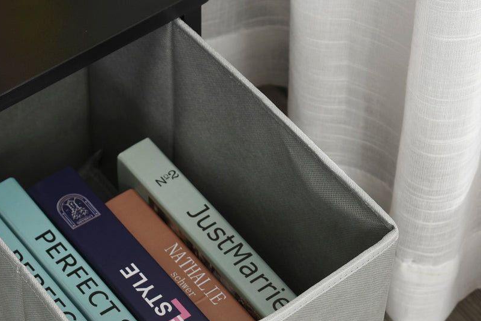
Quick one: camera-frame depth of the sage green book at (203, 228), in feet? approx. 4.1 feet
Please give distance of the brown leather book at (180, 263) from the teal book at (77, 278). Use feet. approx. 0.3 feet
